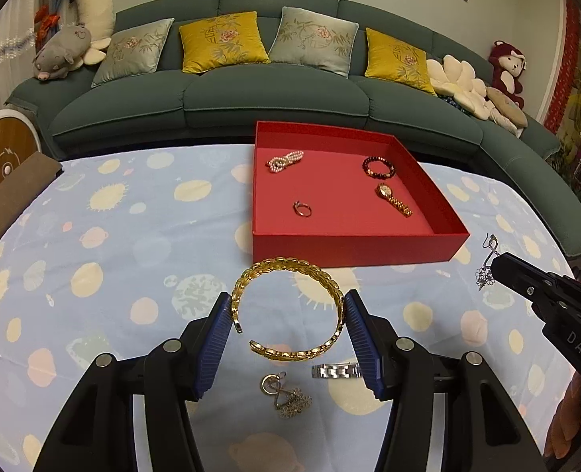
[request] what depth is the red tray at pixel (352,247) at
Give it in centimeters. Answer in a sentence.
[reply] The red tray at pixel (352,247) is at a depth of 21.9 cm.
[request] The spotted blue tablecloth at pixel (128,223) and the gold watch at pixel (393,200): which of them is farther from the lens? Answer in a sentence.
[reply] Given the spotted blue tablecloth at pixel (128,223) and the gold watch at pixel (393,200), the farther one from the lens is the gold watch.
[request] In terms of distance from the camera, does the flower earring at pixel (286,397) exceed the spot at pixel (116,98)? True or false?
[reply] false
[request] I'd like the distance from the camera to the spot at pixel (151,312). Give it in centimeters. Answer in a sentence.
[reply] The spot at pixel (151,312) lies at roughly 18.6 cm from the camera.
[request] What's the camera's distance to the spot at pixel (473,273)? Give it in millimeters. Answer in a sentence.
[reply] The spot at pixel (473,273) lies at roughly 254 mm from the camera.
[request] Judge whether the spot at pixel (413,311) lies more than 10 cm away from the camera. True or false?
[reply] true
